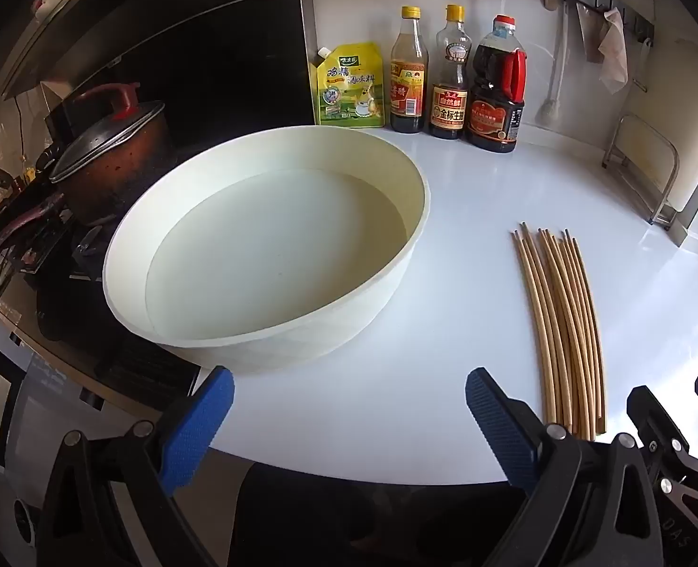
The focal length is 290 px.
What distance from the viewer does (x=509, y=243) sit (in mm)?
279

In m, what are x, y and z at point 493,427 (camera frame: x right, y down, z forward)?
(0.049, 0.048, 0.080)

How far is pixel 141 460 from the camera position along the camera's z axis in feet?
0.161

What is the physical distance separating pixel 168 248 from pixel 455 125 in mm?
479

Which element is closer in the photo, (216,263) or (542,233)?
(216,263)

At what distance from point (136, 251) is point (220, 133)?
380 mm

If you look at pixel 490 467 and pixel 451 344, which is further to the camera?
pixel 451 344

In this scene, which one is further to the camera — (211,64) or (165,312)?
(211,64)

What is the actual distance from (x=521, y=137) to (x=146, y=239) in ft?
2.189

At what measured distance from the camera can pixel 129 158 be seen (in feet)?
0.784

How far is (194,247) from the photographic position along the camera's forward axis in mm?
264

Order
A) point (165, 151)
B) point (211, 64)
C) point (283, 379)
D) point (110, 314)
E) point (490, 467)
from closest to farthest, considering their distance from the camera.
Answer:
point (490, 467)
point (283, 379)
point (110, 314)
point (165, 151)
point (211, 64)

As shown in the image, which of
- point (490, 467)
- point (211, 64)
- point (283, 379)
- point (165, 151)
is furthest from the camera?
point (211, 64)

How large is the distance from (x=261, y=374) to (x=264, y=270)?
8.6 cm

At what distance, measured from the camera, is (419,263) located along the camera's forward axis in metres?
0.266

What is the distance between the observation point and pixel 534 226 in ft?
0.978

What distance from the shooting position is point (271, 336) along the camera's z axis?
0.437 ft

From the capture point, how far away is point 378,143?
0.270 m

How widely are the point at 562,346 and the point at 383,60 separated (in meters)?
0.527

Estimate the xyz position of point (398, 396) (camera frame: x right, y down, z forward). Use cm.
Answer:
(3.4, 7.8, 18.8)

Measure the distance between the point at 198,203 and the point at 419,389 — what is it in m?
0.318

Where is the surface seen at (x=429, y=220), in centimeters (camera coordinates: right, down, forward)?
(8.9, -7.0, 30.7)

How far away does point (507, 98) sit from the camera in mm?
352
